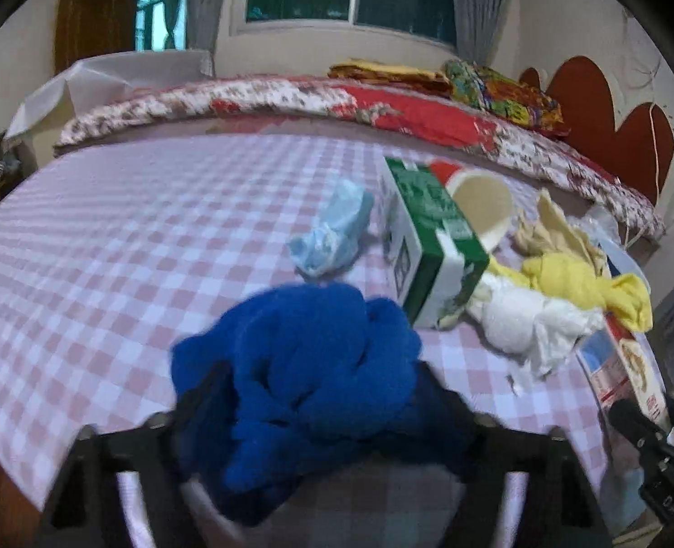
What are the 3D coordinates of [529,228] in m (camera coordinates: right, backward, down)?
(0.175, -0.205, -0.044)

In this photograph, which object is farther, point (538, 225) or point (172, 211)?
point (172, 211)

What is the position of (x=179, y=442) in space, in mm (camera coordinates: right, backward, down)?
(-42, -56, 45)

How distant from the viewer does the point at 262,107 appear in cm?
42.2

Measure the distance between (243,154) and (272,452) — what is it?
1.220ft

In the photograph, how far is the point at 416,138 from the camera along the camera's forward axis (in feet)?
1.424

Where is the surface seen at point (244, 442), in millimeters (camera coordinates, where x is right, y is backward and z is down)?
(-29, -73, 54)

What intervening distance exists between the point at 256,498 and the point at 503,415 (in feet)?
0.397

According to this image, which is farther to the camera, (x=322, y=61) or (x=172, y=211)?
(x=322, y=61)

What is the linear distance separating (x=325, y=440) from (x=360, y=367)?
2.9 cm

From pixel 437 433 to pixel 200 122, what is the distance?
0.582 metres

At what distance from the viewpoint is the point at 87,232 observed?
190 millimetres

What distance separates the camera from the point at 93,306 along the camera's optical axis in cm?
13.0

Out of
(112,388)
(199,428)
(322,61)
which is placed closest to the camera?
(199,428)

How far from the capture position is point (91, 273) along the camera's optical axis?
15.2 cm

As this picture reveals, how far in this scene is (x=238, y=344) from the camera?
3.56 inches

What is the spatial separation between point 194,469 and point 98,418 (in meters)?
0.077

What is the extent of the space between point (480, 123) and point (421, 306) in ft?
1.632

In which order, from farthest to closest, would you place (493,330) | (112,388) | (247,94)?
1. (247,94)
2. (493,330)
3. (112,388)

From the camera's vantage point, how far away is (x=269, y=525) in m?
0.069

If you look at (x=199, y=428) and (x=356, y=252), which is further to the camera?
(x=356, y=252)

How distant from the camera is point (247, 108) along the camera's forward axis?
0.421 m

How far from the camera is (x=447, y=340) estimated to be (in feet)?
0.480
